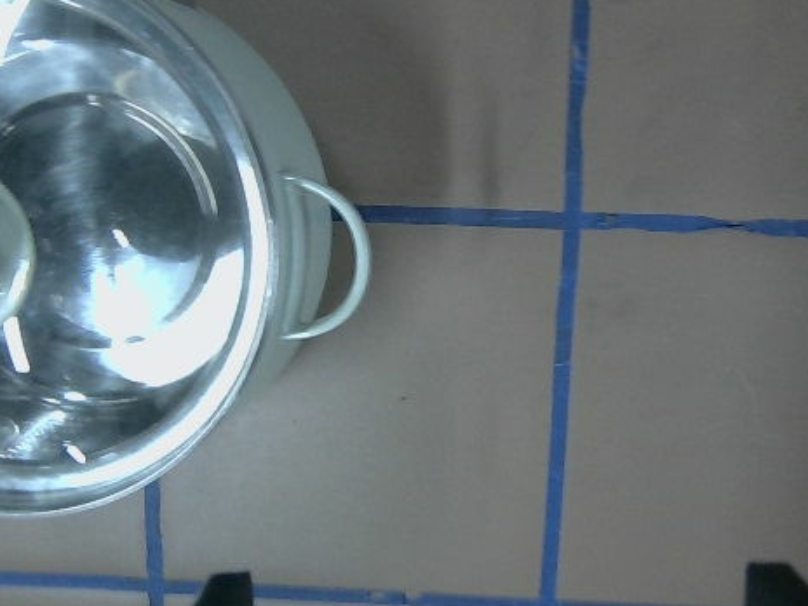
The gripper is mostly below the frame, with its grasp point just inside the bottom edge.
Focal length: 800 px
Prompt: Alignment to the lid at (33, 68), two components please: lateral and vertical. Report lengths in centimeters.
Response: left by 20.7 cm; up by 14.6 cm

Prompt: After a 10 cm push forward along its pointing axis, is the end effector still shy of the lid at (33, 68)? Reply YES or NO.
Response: YES

